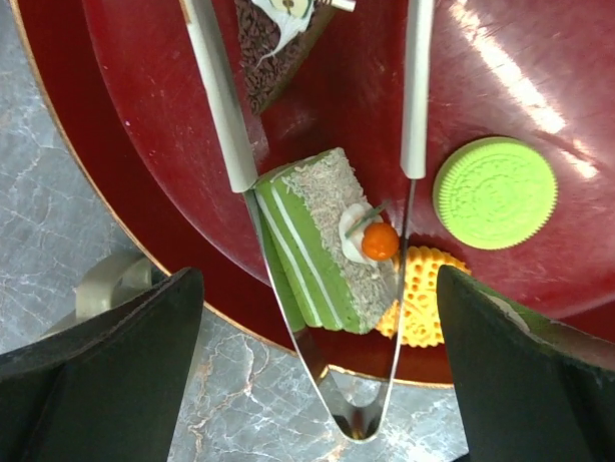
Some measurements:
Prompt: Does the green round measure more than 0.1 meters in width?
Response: no

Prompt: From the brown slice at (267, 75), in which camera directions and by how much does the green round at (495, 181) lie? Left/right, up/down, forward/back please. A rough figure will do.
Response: 0.08 meters right, 0.03 meters down, 0.02 meters forward

